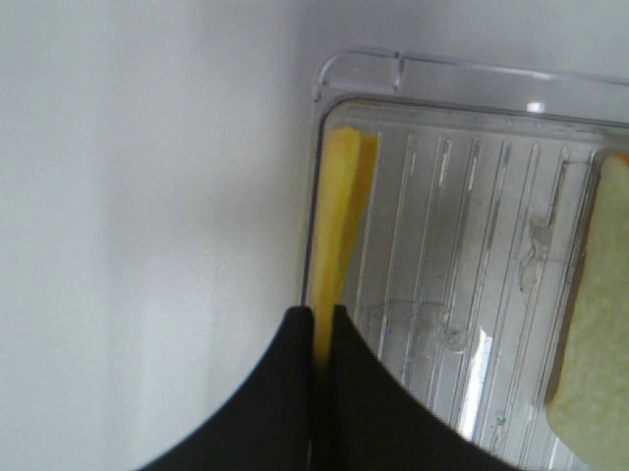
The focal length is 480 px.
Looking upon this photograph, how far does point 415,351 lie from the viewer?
0.191m

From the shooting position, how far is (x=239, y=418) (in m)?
0.072

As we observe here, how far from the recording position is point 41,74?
160 millimetres

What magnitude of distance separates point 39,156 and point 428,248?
141 millimetres

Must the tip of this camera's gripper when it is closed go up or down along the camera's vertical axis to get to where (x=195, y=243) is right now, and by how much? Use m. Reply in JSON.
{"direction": "up", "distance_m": 0.021}

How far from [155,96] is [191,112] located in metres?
0.012

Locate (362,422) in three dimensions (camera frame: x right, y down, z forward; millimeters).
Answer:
(7, 30, 70)

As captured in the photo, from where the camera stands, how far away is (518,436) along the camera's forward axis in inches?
7.94

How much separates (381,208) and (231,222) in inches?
2.17

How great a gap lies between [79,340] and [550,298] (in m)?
0.179

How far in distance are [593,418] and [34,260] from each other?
203mm

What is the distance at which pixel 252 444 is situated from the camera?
0.212 feet

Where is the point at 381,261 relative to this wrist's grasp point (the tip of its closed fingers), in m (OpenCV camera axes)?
(0.026, -0.014, 0.061)

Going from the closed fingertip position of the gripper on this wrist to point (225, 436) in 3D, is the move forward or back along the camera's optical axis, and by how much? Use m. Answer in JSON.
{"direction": "back", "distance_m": 0.054}

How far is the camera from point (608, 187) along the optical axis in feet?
0.563

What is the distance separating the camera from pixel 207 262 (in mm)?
178

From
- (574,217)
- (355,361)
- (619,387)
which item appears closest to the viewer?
(355,361)

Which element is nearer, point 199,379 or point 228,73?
point 228,73

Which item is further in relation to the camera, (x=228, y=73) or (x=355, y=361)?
(x=228, y=73)

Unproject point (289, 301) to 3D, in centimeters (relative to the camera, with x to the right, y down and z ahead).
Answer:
(-0.9, 3.3, 18.3)

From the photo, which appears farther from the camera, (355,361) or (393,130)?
(393,130)

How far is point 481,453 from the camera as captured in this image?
62mm

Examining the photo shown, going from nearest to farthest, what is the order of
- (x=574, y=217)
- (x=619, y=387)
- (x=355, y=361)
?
(x=355, y=361) → (x=619, y=387) → (x=574, y=217)

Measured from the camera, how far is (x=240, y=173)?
6.75 inches

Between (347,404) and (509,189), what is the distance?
5.08 inches

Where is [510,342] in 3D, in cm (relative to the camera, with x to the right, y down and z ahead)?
(7.8, 5.1, 19.3)

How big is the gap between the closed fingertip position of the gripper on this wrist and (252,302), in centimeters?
6.5
